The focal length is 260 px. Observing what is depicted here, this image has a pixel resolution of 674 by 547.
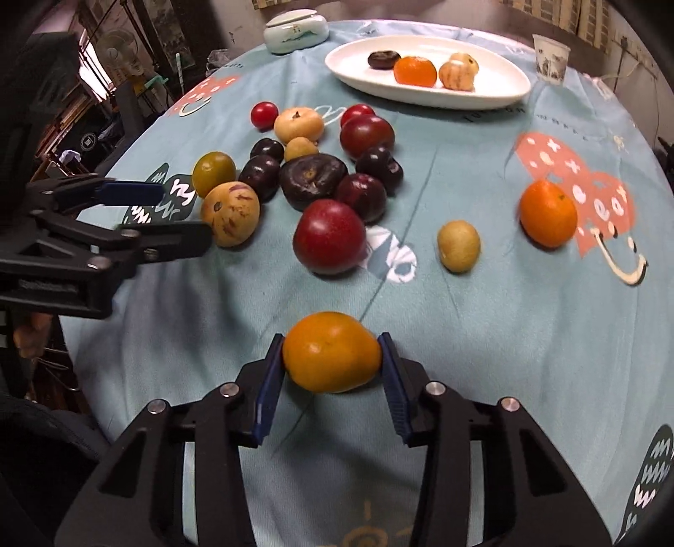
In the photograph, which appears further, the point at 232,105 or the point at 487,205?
the point at 232,105

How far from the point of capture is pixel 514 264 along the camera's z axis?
13.1 cm

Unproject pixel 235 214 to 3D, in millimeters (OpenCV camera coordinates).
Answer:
(-61, -38, 151)

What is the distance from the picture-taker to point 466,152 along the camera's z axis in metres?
0.171

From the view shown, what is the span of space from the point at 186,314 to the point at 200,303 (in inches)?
0.54

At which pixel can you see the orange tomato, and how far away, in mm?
[332, 351], 96 mm

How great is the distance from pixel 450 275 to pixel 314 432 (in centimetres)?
11.3

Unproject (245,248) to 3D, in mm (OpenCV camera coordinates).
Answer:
(-60, -18, 170)

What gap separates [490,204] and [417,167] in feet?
0.198

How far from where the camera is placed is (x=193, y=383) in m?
0.133

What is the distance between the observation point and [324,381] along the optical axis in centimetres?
9.7

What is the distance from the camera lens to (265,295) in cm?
15.1

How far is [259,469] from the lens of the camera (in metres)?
0.107

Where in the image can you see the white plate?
(497, 91)

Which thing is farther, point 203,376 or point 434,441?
point 203,376

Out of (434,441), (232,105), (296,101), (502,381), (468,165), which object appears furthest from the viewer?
(232,105)

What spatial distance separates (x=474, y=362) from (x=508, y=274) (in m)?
0.058

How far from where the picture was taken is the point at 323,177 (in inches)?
6.32

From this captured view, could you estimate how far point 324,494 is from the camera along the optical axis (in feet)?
0.317
